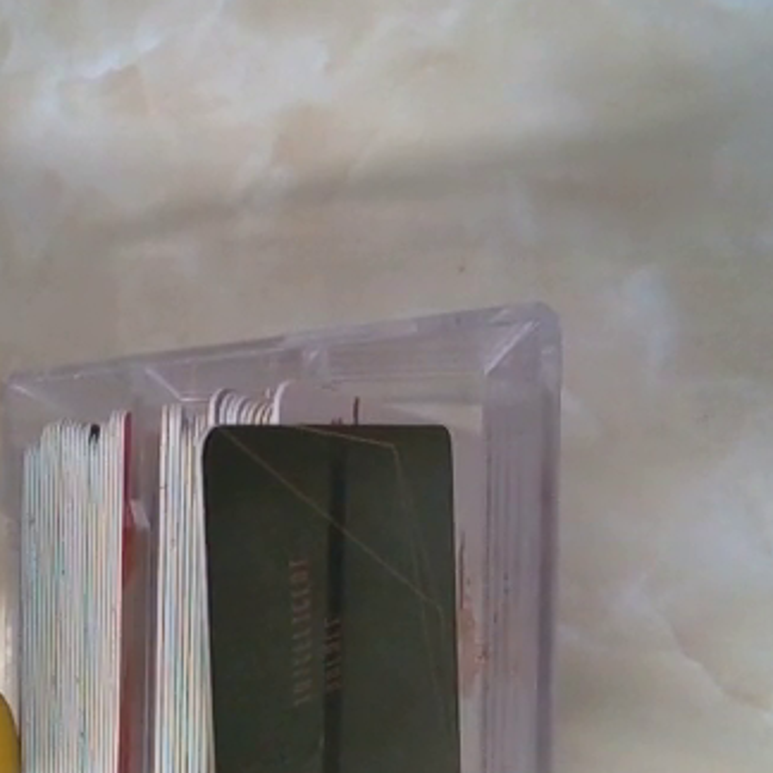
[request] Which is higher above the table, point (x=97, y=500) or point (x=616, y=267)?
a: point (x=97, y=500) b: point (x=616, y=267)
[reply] a: point (x=97, y=500)
